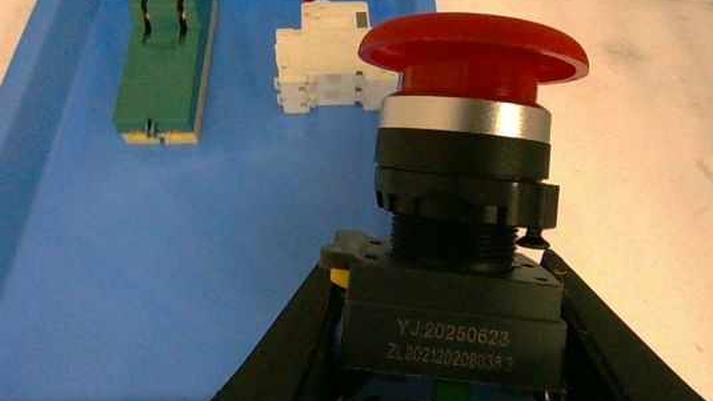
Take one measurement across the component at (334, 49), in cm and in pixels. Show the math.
Real span ≈ 6.8 cm
Opposite edges: (332, 1), (337, 105)
Span in pixels = sqrt((337 - 332)^2 + (105 - 1)^2) = 104 px
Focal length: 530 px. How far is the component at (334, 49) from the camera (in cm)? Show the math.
Depth = focal length * real span / span in pixels = 530 * 6.8 / 104 = 34.7 cm
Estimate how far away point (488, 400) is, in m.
0.074
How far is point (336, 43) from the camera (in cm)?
32.9
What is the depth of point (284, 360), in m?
0.069
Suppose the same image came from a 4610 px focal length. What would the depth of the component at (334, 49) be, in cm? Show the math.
Depth = focal length * real span / span in pixels = 4610 * 6.8 / 104 = 301.4 cm
